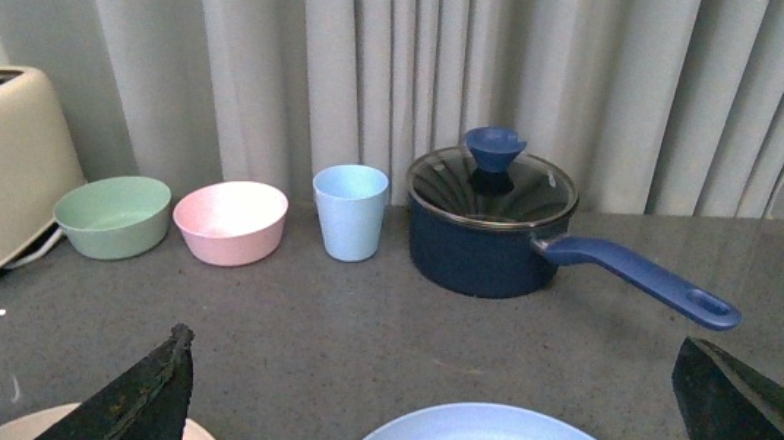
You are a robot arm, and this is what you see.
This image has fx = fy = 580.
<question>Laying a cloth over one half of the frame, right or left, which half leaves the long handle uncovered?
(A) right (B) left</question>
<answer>B</answer>
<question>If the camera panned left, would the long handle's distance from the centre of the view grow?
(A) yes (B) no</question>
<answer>A</answer>
